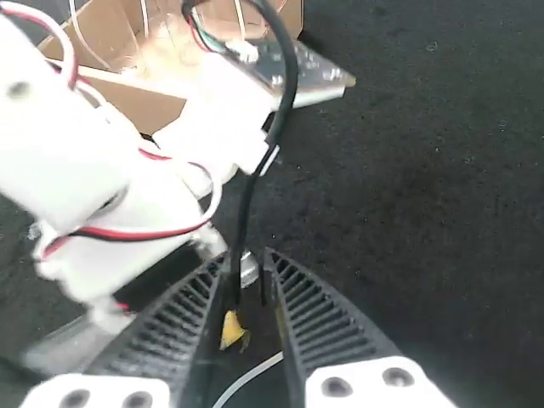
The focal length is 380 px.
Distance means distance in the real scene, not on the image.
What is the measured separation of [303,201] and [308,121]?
0.065 m

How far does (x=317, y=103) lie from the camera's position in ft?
0.899

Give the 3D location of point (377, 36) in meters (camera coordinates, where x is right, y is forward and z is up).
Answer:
(0.078, 0.304, 0.132)

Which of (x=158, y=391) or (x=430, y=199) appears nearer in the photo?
(x=158, y=391)

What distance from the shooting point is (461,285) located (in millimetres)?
199

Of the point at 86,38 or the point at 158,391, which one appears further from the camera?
the point at 86,38

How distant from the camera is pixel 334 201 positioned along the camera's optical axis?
0.761ft

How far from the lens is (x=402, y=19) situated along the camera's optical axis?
1.020 ft

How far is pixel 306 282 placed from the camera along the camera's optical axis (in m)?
0.113

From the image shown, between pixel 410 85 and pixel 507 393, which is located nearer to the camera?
pixel 507 393

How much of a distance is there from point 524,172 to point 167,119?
0.222m

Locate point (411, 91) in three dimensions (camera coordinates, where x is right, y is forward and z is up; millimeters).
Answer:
(94, 271, 80)

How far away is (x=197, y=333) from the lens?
0.093 m

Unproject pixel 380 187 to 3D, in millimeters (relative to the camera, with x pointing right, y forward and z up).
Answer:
(62, 233, 10)

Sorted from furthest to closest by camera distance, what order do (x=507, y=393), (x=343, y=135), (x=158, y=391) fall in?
1. (x=343, y=135)
2. (x=507, y=393)
3. (x=158, y=391)

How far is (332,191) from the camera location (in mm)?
235

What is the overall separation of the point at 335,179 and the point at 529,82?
0.511 feet

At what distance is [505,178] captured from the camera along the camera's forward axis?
0.750 feet

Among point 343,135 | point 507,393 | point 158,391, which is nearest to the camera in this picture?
point 158,391

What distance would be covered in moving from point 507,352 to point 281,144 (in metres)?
0.172

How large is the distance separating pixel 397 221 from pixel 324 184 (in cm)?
4.9

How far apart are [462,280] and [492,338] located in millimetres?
30

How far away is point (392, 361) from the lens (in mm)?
81
